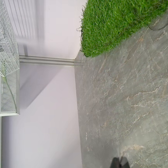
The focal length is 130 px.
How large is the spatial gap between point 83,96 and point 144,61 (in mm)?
460

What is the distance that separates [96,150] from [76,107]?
1.280 feet

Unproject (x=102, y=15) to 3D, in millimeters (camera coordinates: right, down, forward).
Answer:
(45, -149, 311)

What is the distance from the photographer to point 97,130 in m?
0.477

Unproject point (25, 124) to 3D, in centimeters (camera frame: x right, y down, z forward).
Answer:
(-30.0, 20.4, 78.6)

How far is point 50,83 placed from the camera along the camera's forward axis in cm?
86.6

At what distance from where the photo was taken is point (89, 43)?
1.262 ft

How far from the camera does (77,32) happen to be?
61.2 cm

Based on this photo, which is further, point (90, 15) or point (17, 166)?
point (17, 166)

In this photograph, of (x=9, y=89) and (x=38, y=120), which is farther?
(x=38, y=120)

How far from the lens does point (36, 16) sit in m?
0.549

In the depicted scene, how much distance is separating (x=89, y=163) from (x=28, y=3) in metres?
0.620

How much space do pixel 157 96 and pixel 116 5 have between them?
0.175 meters

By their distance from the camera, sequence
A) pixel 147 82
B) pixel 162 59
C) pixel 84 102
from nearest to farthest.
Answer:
pixel 162 59
pixel 147 82
pixel 84 102

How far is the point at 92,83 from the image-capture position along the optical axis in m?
0.515

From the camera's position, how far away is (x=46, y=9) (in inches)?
19.93

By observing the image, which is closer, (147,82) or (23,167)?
(147,82)

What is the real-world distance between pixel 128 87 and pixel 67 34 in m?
0.442

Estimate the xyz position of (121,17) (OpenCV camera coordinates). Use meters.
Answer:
(0.070, -0.114, 0.236)

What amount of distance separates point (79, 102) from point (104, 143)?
0.355 metres

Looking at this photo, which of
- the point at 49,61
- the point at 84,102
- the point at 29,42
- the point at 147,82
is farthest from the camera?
the point at 49,61

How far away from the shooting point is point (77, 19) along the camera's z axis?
532mm

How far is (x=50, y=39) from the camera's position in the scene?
2.236 feet
